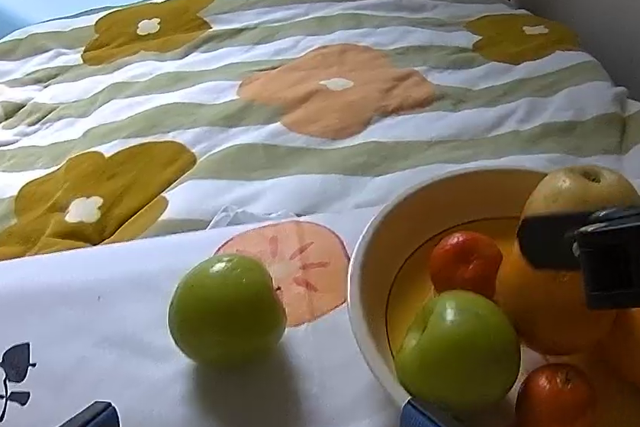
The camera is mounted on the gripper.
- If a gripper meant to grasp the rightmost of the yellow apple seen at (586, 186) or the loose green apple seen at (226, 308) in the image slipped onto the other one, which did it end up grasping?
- The loose green apple.
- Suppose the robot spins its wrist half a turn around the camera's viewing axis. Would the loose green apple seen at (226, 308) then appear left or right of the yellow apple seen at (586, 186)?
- Right.
